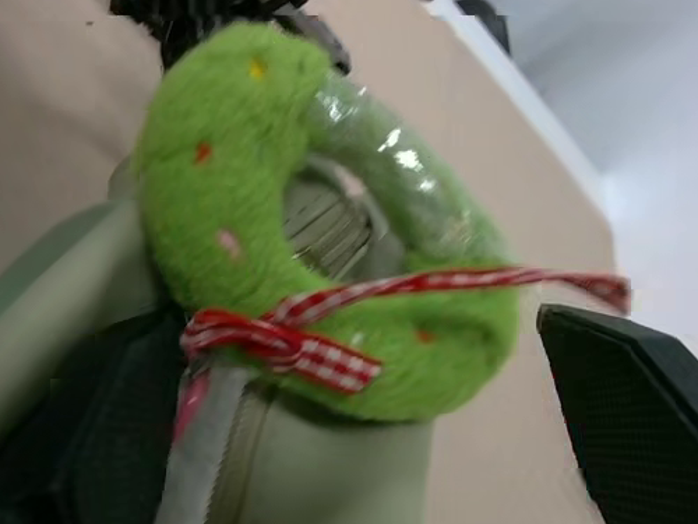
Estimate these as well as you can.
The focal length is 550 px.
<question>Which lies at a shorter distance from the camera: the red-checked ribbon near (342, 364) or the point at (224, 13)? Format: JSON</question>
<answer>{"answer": "red-checked ribbon near (342, 364)"}</answer>
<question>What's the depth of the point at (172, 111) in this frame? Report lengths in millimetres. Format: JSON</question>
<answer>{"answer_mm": 92}</answer>
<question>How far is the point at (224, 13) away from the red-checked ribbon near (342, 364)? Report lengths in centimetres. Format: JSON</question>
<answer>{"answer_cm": 13.0}</answer>
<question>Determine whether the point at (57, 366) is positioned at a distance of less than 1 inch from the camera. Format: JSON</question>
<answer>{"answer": false}</answer>
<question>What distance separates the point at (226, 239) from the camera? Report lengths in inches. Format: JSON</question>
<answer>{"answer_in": 3.6}</answer>
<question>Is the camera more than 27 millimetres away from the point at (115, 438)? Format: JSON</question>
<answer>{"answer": true}</answer>
